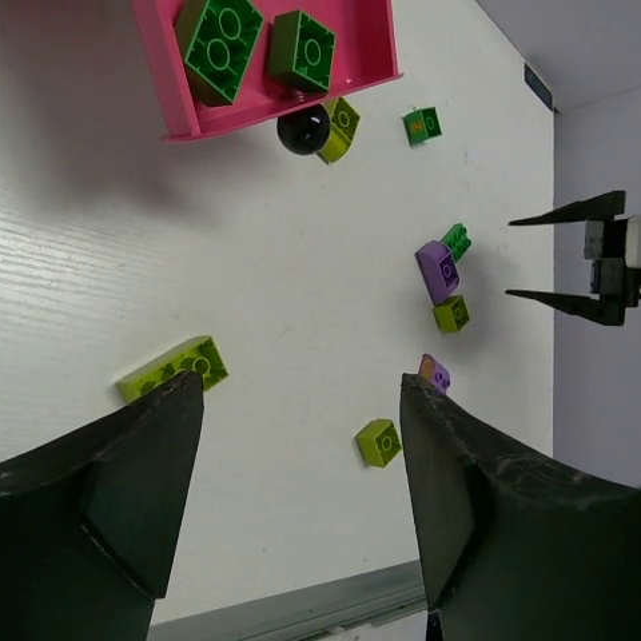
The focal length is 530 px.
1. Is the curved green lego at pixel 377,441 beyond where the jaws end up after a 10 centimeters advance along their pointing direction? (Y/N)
Y
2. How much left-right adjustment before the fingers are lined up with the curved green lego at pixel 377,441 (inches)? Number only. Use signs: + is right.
2.3
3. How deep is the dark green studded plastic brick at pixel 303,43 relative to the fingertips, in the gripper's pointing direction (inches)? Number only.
8.4
